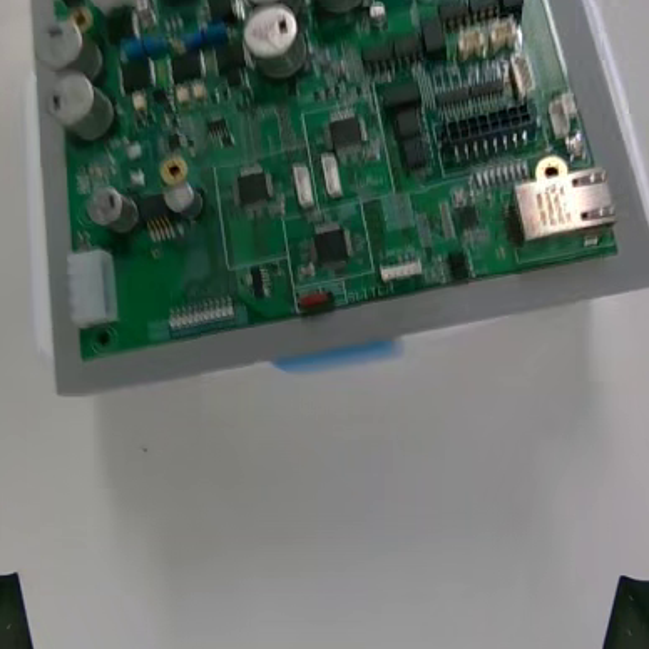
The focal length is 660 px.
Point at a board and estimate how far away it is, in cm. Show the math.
Pixel: (427, 168)
Edge pixels: (69, 178), (560, 59)
Size in pixels = √((560 - 69)² + (178 - 59)²) = 505 px
Actual size ≈ 16.8 cm
Depth = focal length · actual size / size in pixels = 660 · 16.8 / 505 = 22.0 cm
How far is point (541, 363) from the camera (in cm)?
32.5
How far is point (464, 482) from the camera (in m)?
0.32
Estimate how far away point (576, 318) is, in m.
0.33
